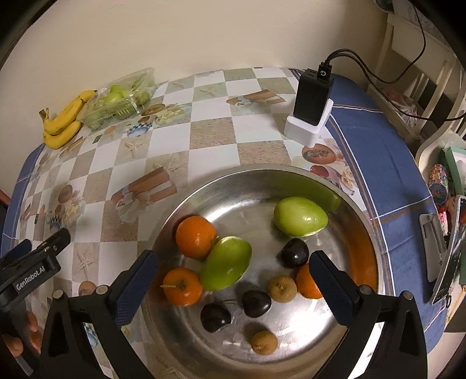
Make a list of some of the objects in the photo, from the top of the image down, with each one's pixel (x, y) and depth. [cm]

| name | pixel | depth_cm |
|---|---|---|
| black power adapter | [314, 87] | 15.8 |
| green fruit | [114, 88] | 29.6 |
| clear plastic fruit container | [126, 97] | 25.2 |
| green fruit | [114, 97] | 26.6 |
| green fruit | [141, 98] | 28.0 |
| green fruit | [123, 111] | 27.6 |
| white plug adapter | [304, 133] | 21.2 |
| green fruit | [295, 216] | 15.4 |
| dark purple plum | [295, 253] | 14.8 |
| green fruit | [229, 259] | 14.2 |
| small brown fruit | [282, 289] | 13.4 |
| dark purple plum | [255, 303] | 13.4 |
| dark purple plum | [214, 317] | 12.9 |
| round metal tray | [295, 338] | 13.0 |
| small brown fruit | [265, 343] | 11.6 |

